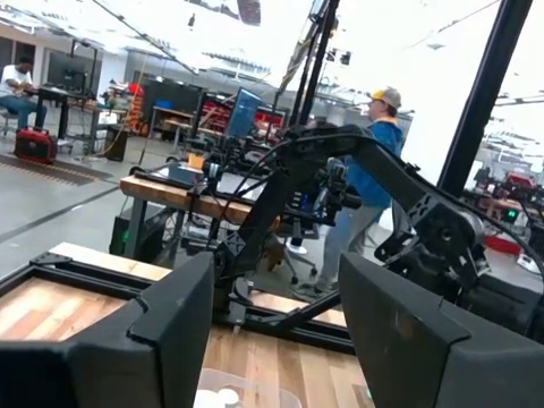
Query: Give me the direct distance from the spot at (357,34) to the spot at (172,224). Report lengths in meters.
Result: About 3.875 m.
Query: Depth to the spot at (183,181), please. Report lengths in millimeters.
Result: About 1853 mm from the camera.
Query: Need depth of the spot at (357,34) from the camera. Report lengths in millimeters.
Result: Approximately 5074 mm.
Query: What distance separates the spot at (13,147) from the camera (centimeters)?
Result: Estimated at 504.7 cm.
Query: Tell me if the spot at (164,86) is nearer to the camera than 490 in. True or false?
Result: True
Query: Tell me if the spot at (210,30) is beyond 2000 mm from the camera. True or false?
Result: True
